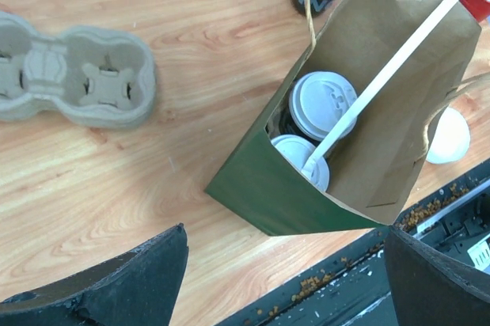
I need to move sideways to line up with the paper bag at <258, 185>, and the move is 2.6 centimetres left.
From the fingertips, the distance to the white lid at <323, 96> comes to 30.5 centimetres.
